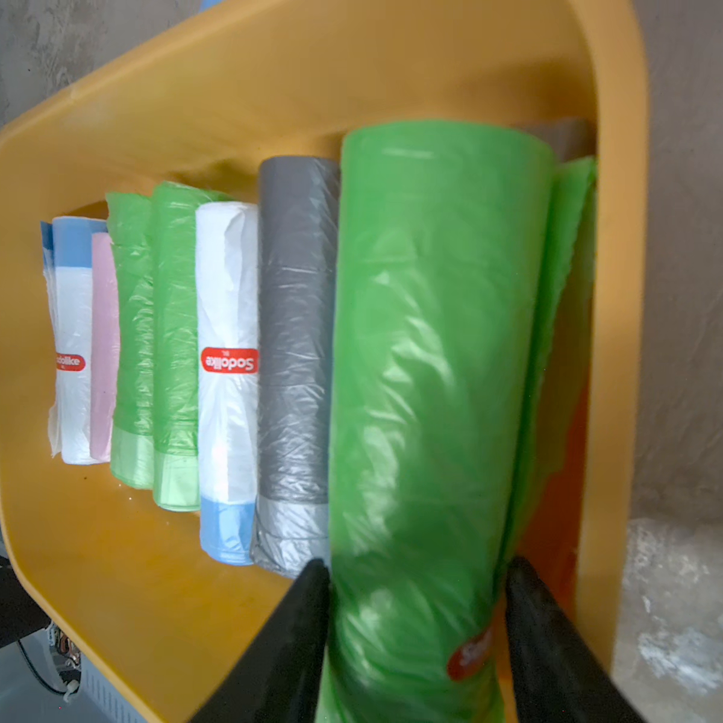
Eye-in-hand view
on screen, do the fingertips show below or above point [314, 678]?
Above.
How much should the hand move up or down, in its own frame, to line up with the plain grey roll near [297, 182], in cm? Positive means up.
7.6
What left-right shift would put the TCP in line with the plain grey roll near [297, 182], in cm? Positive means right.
-4.5
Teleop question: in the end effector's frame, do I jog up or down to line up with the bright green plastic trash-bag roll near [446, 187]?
up
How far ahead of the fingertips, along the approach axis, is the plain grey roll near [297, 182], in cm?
9.8
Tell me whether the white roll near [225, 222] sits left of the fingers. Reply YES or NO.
YES.
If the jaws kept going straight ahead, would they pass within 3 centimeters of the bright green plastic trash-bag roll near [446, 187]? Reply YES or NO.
NO.
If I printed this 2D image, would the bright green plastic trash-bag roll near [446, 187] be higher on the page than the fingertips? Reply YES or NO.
YES.
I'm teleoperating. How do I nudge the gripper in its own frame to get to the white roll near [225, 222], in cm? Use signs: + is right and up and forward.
(-8.1, 6.0, 11.2)
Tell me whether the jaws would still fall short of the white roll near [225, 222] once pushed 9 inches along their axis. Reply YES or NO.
NO.
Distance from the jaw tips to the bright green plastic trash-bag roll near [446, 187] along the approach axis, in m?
0.020
